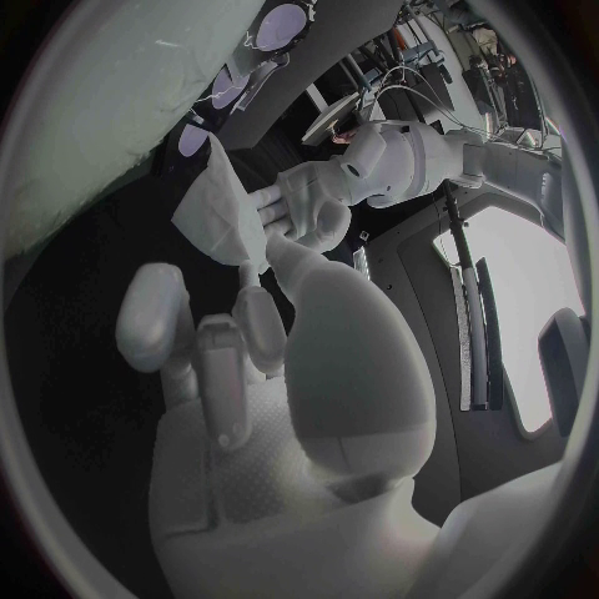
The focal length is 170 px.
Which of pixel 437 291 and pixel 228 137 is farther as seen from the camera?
pixel 437 291

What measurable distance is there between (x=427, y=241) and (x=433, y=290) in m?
0.70

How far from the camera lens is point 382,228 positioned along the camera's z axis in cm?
255.2

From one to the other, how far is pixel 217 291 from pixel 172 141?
1.499 ft

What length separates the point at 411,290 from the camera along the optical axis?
1.58 metres

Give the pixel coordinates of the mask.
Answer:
(217, 210)

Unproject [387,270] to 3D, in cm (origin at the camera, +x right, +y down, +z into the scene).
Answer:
(123.2, -30.5, 203.0)

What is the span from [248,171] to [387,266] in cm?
193.1

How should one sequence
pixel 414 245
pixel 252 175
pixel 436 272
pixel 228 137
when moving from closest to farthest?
pixel 228 137 < pixel 252 175 < pixel 436 272 < pixel 414 245

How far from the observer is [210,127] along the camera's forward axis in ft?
0.73

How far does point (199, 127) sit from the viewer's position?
0.665ft

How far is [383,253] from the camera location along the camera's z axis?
226.6 centimetres

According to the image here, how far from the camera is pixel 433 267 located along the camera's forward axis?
4.846ft

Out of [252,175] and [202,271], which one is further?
[252,175]

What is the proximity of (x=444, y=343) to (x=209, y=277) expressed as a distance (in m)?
1.66

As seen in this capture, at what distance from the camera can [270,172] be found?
1296 mm

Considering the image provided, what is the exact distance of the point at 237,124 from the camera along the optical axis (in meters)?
0.31

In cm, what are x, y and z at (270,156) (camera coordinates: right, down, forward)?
(-24.4, -111.1, 140.4)
